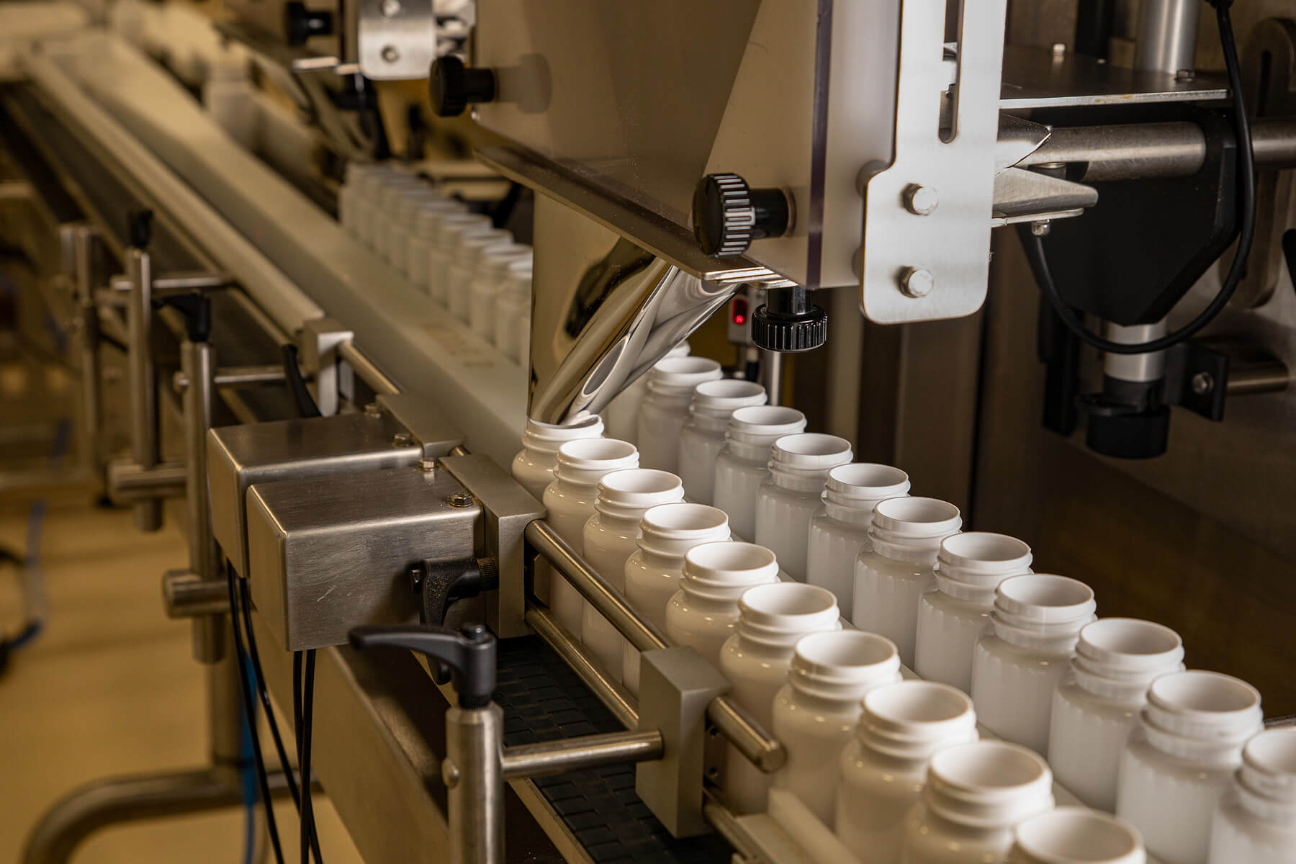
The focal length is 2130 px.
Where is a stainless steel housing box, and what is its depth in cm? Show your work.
Pixel: (351, 548)
Edge pixels: (250, 587), (473, 499)
Apparent size = √((473 - 250)² + (587 - 499)²) = 240 px
Physical size ≈ 11.6 cm
Depth = focal length · physical size / apparent size = 2130 · 11.6 / 240 = 103.0 cm
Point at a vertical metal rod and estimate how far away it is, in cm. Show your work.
Pixel: (199, 489)
Edge pixels: (194, 342), (209, 661)
Apparent size = √((209 - 194)² + (661 - 342)²) = 319 px
Physical size ≈ 19.5 cm
Depth = focal length · physical size / apparent size = 2130 · 19.5 / 319 = 130.2 cm
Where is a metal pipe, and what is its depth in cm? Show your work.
Pixel: (142, 381)
Edge pixels: (139, 249), (149, 528)
Apparent size = √((149 - 139)² + (528 - 249)²) = 279 px
Physical size ≈ 18.3 cm
Depth = focal length · physical size / apparent size = 2130 · 18.3 / 279 = 139.7 cm
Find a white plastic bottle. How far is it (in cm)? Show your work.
Pixel: (767, 667)
Edge pixels: (731, 807), (788, 582)
Apparent size = √((788 - 731)² + (807 - 582)²) = 232 px
Physical size ≈ 9.7 cm
Depth = focal length · physical size / apparent size = 2130 · 9.7 / 232 = 89.1 cm
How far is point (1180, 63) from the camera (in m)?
1.152
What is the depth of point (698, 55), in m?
0.886
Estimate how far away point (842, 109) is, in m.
0.807
